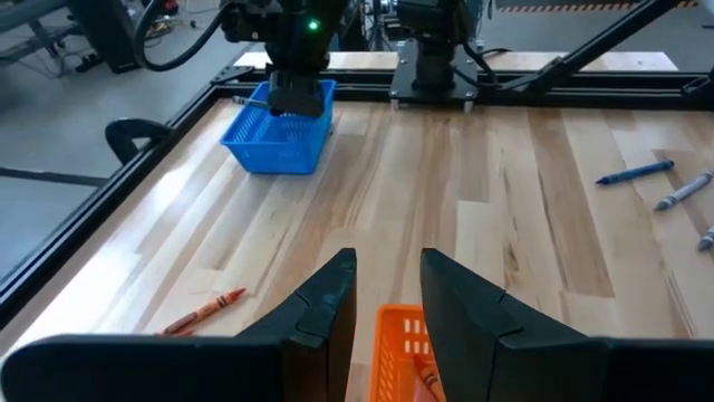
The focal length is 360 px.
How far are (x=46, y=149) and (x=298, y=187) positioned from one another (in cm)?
257.6

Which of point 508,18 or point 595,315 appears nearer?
point 595,315

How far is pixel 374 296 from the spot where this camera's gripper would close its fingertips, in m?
0.224

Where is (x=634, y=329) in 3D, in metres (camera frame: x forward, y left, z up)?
(0.280, -0.215, -0.099)

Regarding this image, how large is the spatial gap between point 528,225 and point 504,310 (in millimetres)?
330

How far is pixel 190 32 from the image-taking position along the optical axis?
3.410 meters

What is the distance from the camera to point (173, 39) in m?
3.331

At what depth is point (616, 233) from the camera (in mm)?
346

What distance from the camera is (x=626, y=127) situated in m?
0.460

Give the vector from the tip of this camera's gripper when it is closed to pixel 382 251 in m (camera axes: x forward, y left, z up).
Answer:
(0.250, -0.013, -0.028)

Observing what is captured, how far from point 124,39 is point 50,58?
0.983m

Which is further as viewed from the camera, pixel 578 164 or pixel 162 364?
pixel 578 164

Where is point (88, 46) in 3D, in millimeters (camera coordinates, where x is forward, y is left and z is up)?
(3216, 2436, 1417)

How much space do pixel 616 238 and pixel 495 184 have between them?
126 mm

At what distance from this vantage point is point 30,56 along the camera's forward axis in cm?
326.6

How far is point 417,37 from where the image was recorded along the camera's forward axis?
489 millimetres

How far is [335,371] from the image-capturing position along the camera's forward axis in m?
0.063

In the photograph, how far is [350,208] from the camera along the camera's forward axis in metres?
0.406

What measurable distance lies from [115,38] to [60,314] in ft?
10.898

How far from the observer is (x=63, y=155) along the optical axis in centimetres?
213.0

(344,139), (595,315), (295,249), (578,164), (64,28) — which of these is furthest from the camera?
(64,28)

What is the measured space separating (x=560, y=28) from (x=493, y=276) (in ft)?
10.065

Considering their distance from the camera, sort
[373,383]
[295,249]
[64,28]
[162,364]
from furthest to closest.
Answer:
[64,28]
[295,249]
[373,383]
[162,364]

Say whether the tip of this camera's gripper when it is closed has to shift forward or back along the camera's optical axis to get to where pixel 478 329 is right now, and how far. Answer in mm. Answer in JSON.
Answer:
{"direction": "back", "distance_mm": 43}

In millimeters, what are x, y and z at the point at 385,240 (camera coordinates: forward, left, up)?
(368, -27, -37)

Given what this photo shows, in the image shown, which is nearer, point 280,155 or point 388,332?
point 388,332

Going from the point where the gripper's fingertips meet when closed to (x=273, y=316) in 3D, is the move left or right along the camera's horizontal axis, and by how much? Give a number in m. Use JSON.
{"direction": "left", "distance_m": 0.025}
